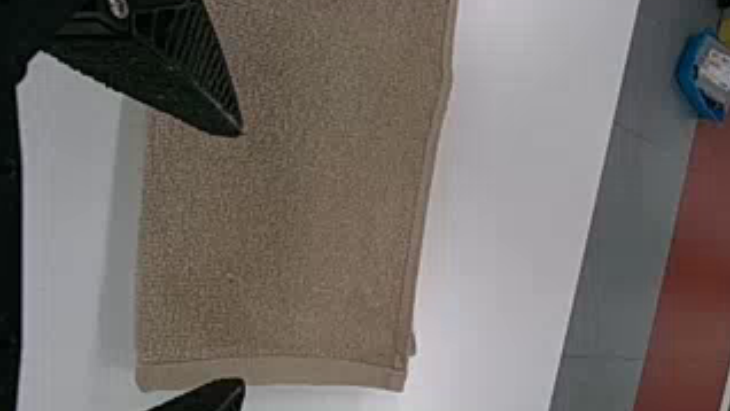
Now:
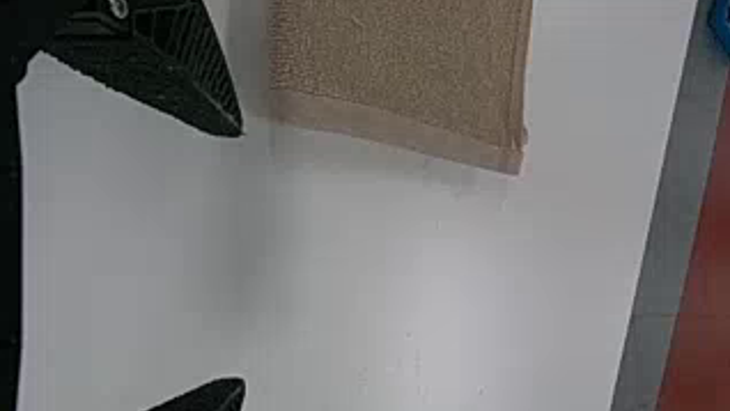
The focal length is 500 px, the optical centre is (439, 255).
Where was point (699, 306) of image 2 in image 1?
[666, 351]
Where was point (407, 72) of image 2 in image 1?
[297, 184]
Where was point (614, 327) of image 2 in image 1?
[527, 408]
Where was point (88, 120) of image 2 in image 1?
out of view
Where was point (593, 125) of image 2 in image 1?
[502, 218]
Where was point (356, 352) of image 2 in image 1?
out of view
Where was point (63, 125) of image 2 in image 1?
out of view
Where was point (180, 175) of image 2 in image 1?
[54, 291]
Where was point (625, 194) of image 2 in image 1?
[537, 280]
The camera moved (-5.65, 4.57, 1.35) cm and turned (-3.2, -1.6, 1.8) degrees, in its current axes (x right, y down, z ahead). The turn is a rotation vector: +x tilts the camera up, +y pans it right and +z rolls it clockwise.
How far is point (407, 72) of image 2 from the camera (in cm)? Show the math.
Match in image 1: (297, 184)
Lens distortion: small
Without the rotation = (297, 184) rotated by (3.2, 1.6, -1.8) degrees = (308, 160)
Shift in x = 308 - 407 = -99 px
Pixels from centre = 308 - 439 = -131 px
Depth = (focal length × move right - pixels from centre × move ahead) / shift = (500 × (-5.65) - (-131) × 1.35) / (-99) = (-2825 - (-176.85)) / (-99) = -2648.15 / (-99) = 26.7 cm
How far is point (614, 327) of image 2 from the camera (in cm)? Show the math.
Match in image 1: (527, 408)
Lens distortion: small
Without the rotation = (527, 408) rotated by (3.2, 1.6, -1.8) degrees = (544, 376)
Shift in x = 544 - 614 = -70 px
Pixels from centre = 544 - 439 = 105 px
Depth = (focal length × move right - pixels from centre × move ahead) / shift = (500 × (-5.65) - 105 × 1.35) / (-70) = (-2825 - 141.75) / (-70) = -2966.75 / (-70) = 42.4 cm
